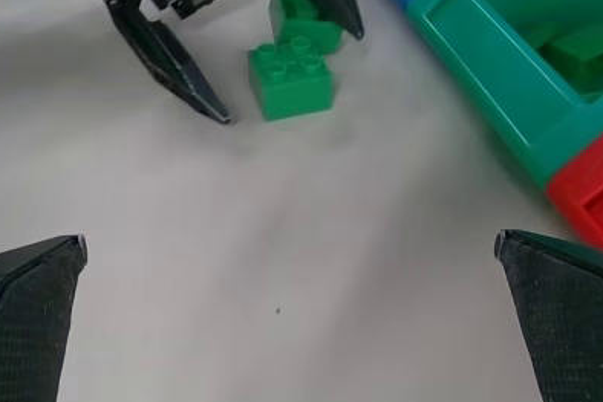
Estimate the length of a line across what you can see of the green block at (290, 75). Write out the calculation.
Physical size ≈ 3.2 cm
Opposite edges: (284, 45), (299, 116)
Apparent size = √((299 − 284)² + (116 − 45)²) = 73 px
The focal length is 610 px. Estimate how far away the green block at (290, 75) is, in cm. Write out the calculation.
Distance = focal length × physical size / apparent size = 610 × 3.2 / 73 = 26.7 cm
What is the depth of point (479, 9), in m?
0.241
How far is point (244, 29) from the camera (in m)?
0.321
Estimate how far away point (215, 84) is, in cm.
29.0
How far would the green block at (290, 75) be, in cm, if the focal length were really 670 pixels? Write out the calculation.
Distance = focal length × physical size / apparent size = 670 × 3.2 / 73 = 29.4 cm
